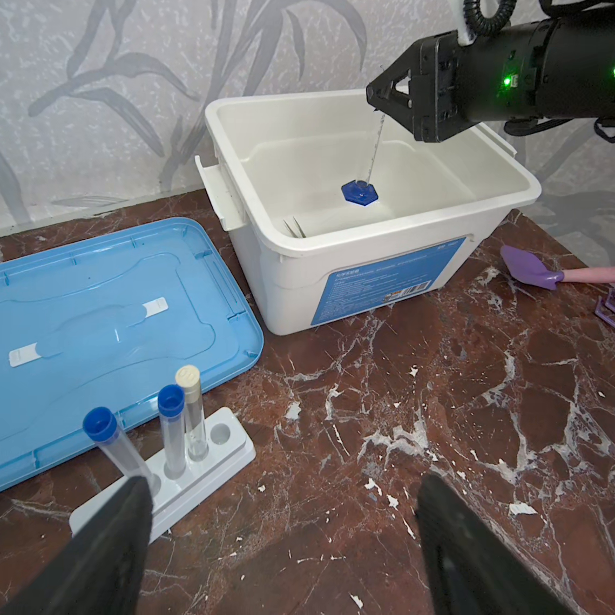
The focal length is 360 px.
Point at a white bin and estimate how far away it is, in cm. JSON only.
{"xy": [385, 231], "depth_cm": 31.9}
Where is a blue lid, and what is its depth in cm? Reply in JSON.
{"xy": [49, 331], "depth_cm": 40.5}
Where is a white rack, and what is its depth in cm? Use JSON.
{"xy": [210, 460], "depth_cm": 30.9}
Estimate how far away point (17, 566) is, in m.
0.289
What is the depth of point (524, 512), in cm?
36.1
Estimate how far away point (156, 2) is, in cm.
43.3
